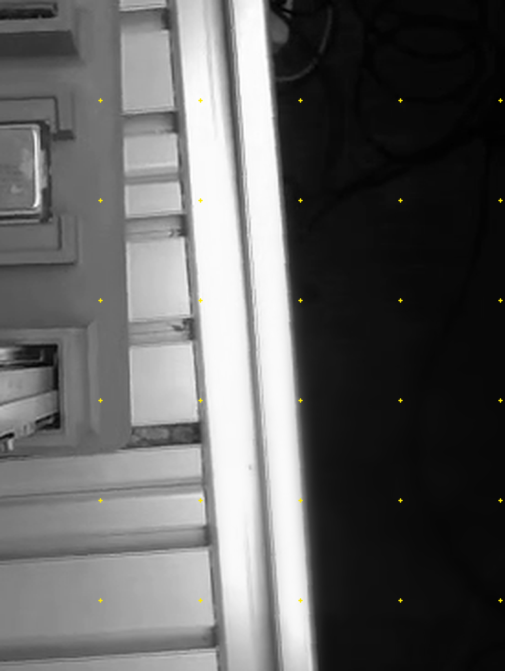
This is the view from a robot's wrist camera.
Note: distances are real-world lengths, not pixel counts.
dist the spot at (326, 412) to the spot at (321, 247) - 24.8 cm.
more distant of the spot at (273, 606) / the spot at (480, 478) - The spot at (480, 478).
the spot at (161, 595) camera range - 27.4 cm.
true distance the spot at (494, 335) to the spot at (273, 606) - 92.2 cm.
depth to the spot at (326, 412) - 110.9 cm.
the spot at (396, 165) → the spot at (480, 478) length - 48.8 cm.
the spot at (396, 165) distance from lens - 111.8 cm.
